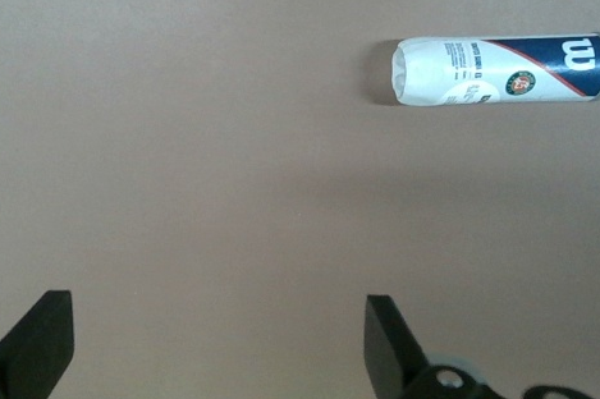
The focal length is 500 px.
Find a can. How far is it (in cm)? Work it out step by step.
Pixel: (552, 67)
Endpoints: (503, 38), (505, 102)
Apparent span = √((505 - 503)² + (102 - 38)²) = 64 px
Physical span ≈ 6.7 cm
Distance = focal length · physical span / apparent span = 500 · 6.7 / 64 = 52.3 cm
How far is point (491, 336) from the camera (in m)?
0.64
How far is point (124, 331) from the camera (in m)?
0.65
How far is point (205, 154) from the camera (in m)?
0.60
